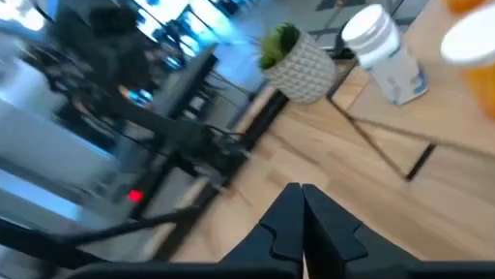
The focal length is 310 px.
(1) I'm curious how long the white-capped bottle is. In cm, please.
Solution: 9.2 cm
